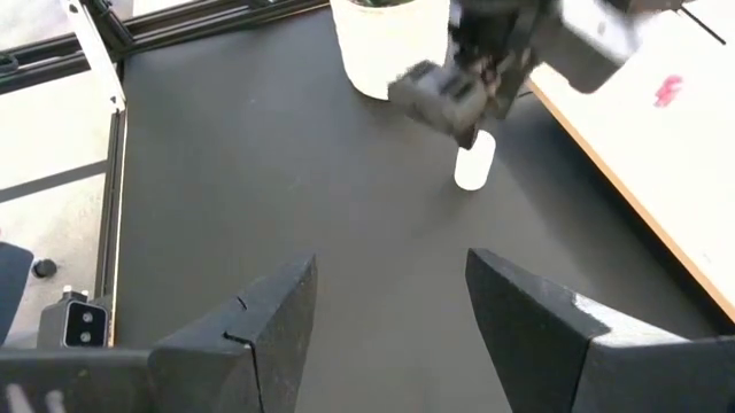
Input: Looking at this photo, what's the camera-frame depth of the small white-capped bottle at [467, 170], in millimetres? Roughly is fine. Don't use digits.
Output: three hundred seventy-three millimetres
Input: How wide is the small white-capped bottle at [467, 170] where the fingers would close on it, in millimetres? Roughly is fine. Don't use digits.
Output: thirty-six millimetres
